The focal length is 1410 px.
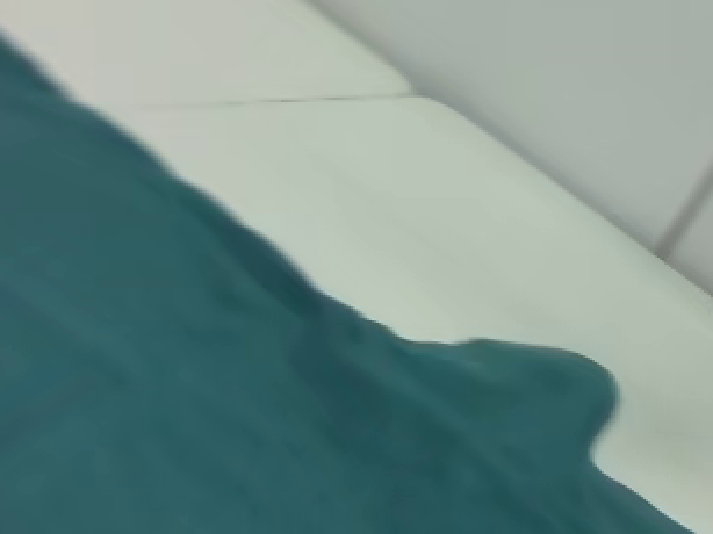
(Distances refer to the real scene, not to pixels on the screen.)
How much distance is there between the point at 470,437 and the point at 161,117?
230 millimetres

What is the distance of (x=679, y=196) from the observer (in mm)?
844

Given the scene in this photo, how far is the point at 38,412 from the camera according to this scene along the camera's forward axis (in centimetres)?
41.1

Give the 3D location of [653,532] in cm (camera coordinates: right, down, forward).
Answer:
(11.2, 10.0, 52.7)

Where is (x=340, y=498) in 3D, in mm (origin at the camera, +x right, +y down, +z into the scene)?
(-5, 74, 449)

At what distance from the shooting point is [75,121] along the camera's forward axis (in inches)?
23.10

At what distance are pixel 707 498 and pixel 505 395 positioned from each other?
11.0 cm

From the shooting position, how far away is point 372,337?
1.773 feet

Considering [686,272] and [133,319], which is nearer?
[133,319]

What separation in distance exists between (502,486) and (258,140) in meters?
0.251

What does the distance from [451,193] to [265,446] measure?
1.080 feet

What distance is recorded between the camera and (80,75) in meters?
0.642

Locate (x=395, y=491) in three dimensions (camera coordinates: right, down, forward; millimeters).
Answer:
(13, 75, 467)

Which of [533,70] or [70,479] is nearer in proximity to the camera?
[70,479]

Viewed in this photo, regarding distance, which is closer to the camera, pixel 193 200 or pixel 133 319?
pixel 133 319

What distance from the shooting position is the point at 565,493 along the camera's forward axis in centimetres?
51.6

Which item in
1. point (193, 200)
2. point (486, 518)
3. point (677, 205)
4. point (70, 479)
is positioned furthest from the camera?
point (677, 205)

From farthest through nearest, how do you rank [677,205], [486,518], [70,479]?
[677,205]
[486,518]
[70,479]

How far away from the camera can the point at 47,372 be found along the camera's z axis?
0.431 metres

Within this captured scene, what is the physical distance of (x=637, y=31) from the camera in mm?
836

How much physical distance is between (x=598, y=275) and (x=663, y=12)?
0.560 ft

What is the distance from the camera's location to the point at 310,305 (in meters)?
0.543

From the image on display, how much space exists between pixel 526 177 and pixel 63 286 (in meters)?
0.424
